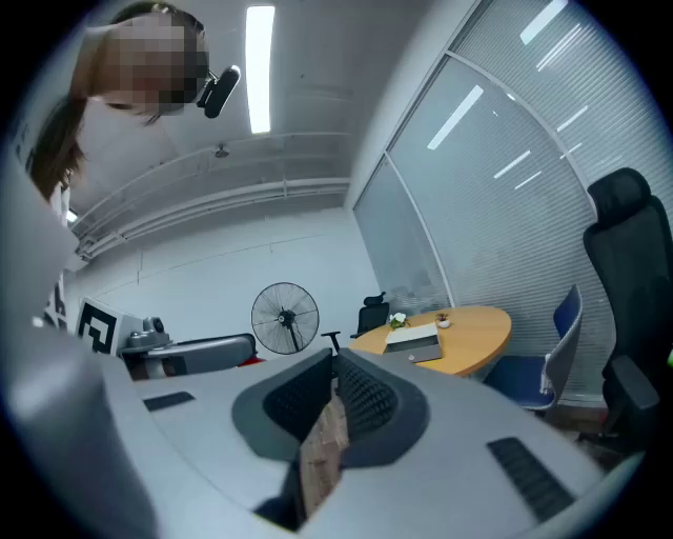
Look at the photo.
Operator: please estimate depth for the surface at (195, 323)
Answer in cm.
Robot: 174.6
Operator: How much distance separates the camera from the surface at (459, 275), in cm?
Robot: 107.5
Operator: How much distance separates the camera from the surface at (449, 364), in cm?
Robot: 45.2
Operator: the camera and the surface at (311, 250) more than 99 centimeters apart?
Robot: yes
